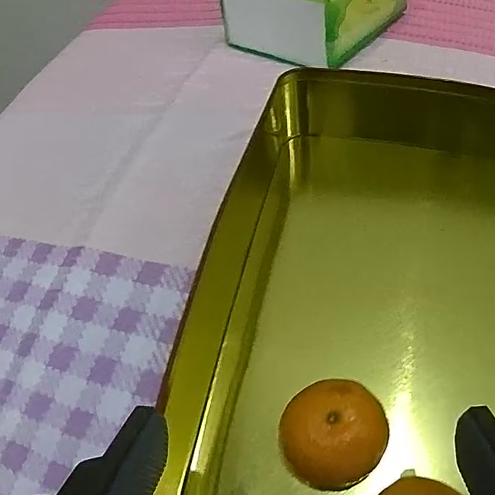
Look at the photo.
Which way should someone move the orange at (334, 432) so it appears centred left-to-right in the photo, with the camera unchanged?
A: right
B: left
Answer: B
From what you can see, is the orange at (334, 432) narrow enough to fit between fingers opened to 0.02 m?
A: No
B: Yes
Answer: A
